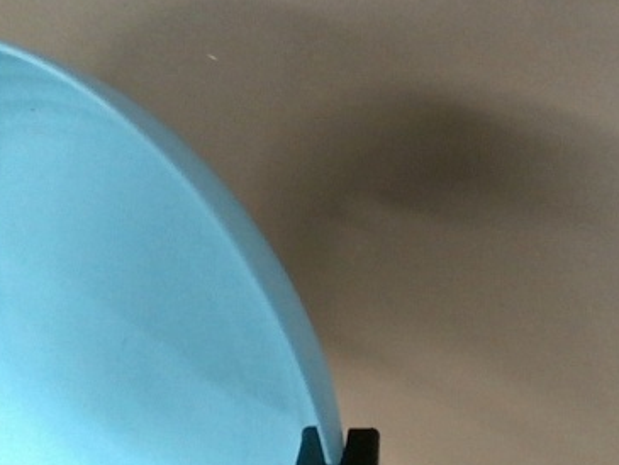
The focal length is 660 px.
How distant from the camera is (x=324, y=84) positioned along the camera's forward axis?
0.868ft

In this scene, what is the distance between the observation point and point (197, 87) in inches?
11.70

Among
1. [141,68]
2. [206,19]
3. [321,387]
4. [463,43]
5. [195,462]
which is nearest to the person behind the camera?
[321,387]

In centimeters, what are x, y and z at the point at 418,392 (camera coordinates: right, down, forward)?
(5.3, 7.8, 31.6)

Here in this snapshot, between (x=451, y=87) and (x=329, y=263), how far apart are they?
0.106m

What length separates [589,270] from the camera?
244 millimetres

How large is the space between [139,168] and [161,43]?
0.475 ft

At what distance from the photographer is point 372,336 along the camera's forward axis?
314 millimetres

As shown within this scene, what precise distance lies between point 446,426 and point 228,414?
0.161 metres

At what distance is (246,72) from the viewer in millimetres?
280

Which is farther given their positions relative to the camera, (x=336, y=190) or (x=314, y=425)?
(x=336, y=190)

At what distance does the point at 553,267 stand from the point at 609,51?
0.086 meters

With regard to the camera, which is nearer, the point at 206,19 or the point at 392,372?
the point at 206,19

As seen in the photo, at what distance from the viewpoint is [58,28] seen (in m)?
0.322

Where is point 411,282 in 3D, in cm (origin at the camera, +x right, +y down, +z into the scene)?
(4.5, 2.2, 28.8)

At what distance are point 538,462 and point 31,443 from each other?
8.45 inches

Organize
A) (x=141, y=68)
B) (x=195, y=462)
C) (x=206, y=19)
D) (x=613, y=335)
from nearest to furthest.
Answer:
1. (x=195, y=462)
2. (x=613, y=335)
3. (x=206, y=19)
4. (x=141, y=68)

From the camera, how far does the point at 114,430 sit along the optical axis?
218mm

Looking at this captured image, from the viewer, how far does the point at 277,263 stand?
15.7cm

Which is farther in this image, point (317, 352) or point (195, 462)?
point (195, 462)

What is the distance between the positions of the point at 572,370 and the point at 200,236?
0.179m

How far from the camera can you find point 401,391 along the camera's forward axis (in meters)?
0.321

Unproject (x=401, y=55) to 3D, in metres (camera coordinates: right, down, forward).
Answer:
(0.035, -0.067, 0.243)
